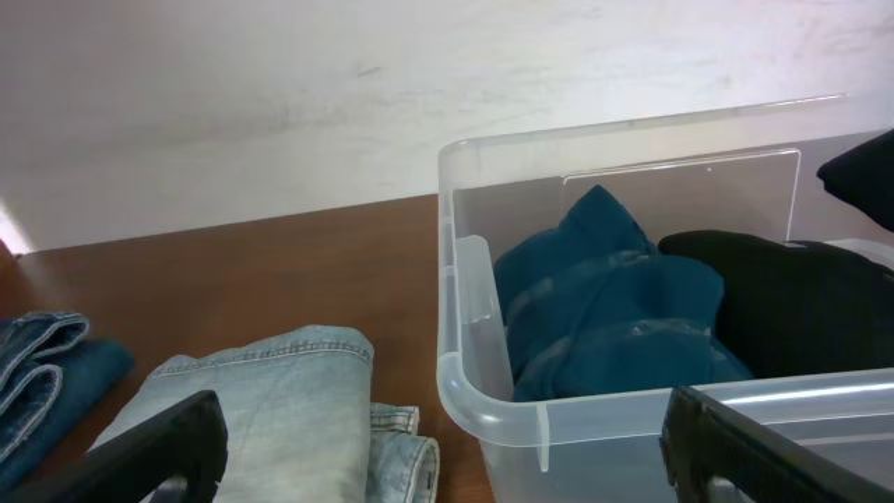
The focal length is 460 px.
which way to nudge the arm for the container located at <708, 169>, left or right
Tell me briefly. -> Looks like right.
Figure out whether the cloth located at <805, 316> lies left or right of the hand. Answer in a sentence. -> That's right.
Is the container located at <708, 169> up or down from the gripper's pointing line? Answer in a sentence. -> In the end effector's frame, pointing straight at the container located at <708, 169> requires the gripper to move down.
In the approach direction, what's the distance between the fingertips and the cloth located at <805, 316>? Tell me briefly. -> 13.4 centimeters forward.
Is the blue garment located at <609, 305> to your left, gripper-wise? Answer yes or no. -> no
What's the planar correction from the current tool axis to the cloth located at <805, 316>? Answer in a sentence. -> The in-plane displacement from the gripper axis to the cloth located at <805, 316> amounts to 19.5 centimeters right and 6.7 centimeters down.
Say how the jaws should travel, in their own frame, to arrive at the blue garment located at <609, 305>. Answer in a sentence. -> It's 9.7 centimeters right, 7.5 centimeters down and 15.9 centimeters forward in the gripper's frame.
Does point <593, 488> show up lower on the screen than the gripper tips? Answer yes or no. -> Yes.
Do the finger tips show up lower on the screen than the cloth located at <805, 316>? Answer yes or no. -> Yes.
